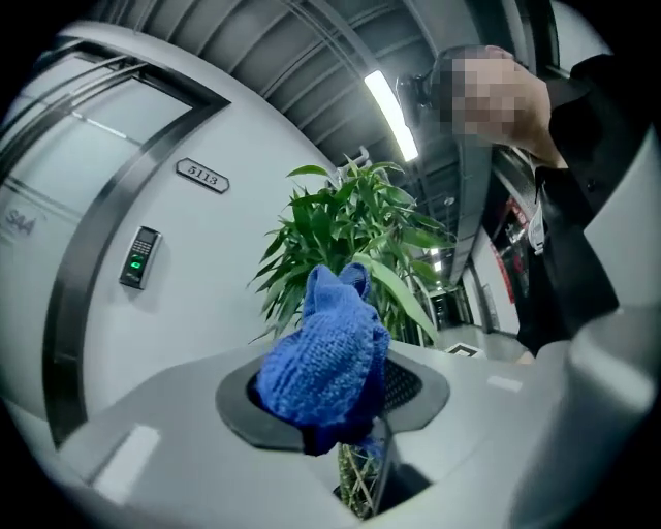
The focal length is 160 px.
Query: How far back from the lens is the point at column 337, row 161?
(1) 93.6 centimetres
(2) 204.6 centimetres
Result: (2)
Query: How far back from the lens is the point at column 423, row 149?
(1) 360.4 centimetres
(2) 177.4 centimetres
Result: (2)
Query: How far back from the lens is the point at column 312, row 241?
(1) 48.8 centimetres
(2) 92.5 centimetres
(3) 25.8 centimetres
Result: (1)
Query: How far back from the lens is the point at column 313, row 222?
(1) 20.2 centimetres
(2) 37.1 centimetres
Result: (2)
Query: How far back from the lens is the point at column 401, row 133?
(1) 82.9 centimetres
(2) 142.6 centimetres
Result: (2)
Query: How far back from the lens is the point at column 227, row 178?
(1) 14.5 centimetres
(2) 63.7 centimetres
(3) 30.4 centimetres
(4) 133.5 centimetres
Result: (2)
